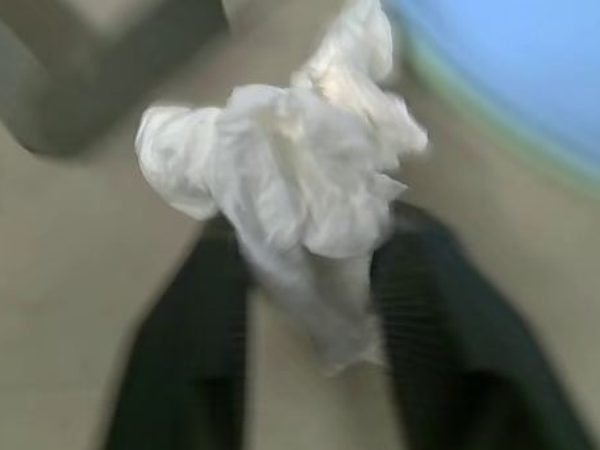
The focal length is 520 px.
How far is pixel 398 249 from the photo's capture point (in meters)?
0.075

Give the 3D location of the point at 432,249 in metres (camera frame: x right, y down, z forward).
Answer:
(0.018, 0.003, 0.074)

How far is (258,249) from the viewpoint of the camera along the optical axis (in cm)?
8.1

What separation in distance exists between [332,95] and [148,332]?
5.4 centimetres

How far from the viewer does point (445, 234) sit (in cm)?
7.7

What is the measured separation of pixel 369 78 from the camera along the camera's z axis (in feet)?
0.325

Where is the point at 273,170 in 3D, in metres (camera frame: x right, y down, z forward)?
(-0.004, -0.009, 0.080)

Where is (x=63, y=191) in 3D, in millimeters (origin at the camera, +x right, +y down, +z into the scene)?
(-62, -9, 131)

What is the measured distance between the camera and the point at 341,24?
0.335 ft

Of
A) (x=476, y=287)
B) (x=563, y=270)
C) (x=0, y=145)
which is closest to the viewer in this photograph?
(x=476, y=287)

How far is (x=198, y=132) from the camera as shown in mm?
86

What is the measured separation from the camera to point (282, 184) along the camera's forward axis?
3.14 inches

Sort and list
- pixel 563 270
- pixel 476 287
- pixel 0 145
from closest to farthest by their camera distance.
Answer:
pixel 476 287, pixel 563 270, pixel 0 145

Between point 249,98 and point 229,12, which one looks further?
point 229,12

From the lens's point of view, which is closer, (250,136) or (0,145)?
(250,136)

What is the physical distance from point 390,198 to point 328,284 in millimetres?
17

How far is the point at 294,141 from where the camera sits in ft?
0.270

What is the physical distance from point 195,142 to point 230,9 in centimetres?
7.3

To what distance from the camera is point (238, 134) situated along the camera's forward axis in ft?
0.268

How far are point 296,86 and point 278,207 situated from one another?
0.028m

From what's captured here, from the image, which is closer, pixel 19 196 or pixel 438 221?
pixel 438 221

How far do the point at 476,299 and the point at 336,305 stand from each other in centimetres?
2.4
